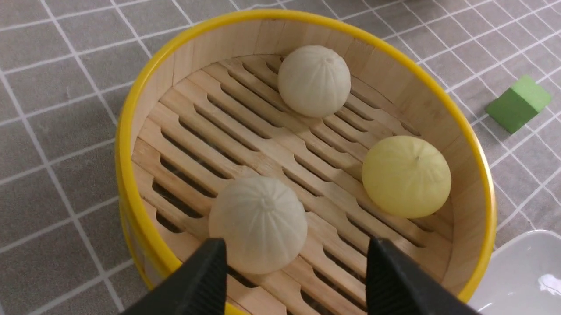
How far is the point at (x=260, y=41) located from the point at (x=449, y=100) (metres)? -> 0.133
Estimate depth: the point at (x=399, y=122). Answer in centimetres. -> 28.5
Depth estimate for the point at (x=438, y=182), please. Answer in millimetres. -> 233
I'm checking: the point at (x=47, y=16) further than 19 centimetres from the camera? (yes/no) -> Yes.
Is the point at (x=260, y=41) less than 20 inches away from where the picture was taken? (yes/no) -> Yes.
